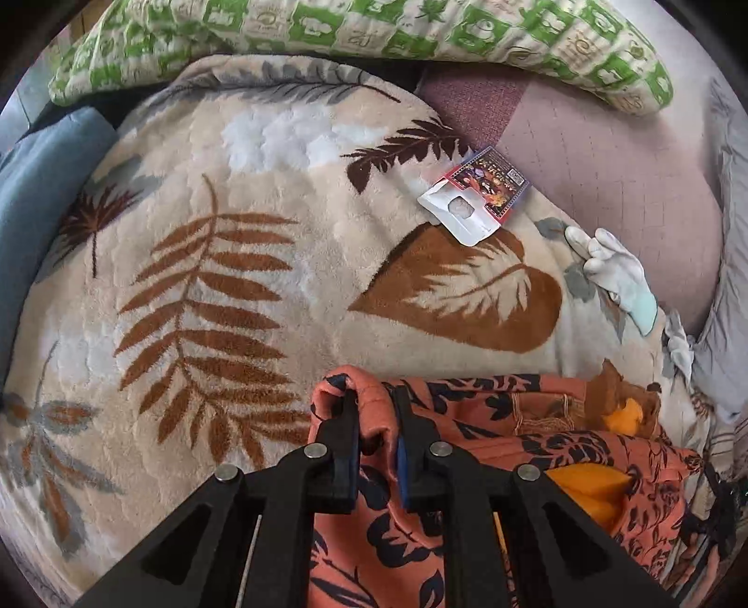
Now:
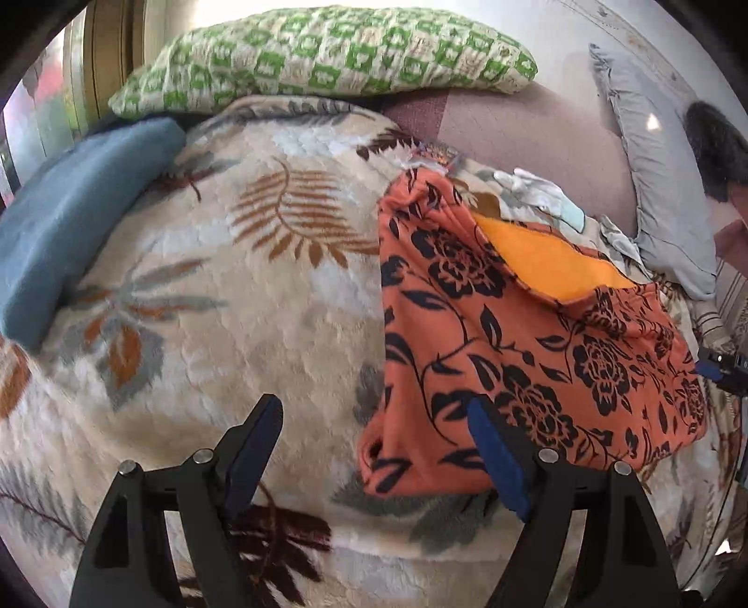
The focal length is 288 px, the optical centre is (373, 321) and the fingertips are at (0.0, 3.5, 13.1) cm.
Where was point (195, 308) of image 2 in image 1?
[95, 483]
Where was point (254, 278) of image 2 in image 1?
[144, 465]
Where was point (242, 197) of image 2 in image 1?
[140, 277]
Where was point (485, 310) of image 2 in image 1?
[435, 575]
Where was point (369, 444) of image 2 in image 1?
out of view
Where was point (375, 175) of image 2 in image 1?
[365, 228]
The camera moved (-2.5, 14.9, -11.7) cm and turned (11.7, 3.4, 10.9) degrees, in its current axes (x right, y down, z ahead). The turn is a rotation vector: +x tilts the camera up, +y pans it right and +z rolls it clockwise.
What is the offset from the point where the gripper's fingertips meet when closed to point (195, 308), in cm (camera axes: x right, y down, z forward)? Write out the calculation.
Same point in image 1: (95, 483)
Lens distortion: too large to triangulate
Depth ≈ 16.9 cm
Right of the camera ≈ -12.1 cm
Down from the camera ≈ -0.9 cm
Offset = (right, down, depth) - fingertips = (-12.1, -0.9, 16.9) - (0.0, 3.5, 13.1) = (-12.1, -4.4, 3.8) cm
Between the fingers? no
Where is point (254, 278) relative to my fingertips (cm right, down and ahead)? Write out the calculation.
Same point in image 1: (144, 465)
Lens distortion: too large to triangulate
Depth ≈ 19.4 cm
Right of the camera ≈ -8.6 cm
Down from the camera ≈ -3.2 cm
Offset = (right, down, depth) - fingertips = (-8.6, -3.2, 19.4) - (0.0, 3.5, 13.1) = (-8.6, -6.7, 6.3) cm
Between the fingers? no
